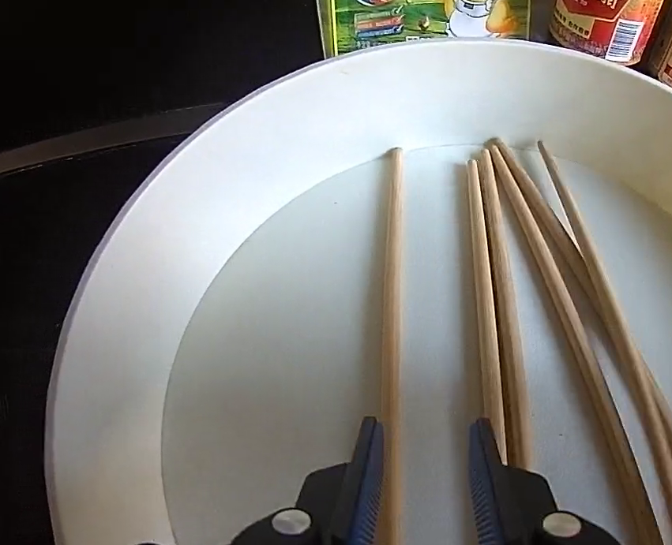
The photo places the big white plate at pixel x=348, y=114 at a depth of 0.201 m.
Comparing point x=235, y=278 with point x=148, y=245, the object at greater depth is point x=235, y=278.
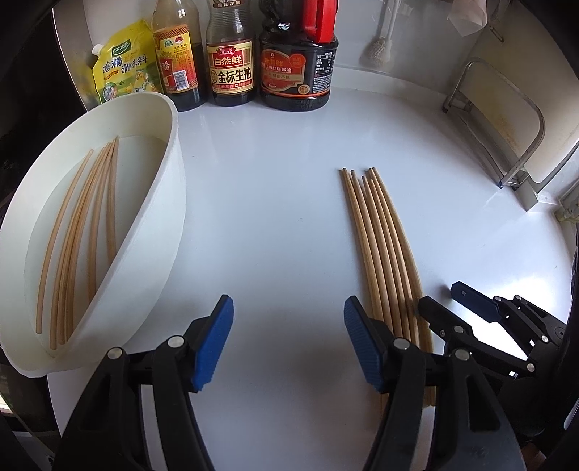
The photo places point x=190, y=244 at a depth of 0.172 m.
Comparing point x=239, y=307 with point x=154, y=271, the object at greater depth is point x=239, y=307.
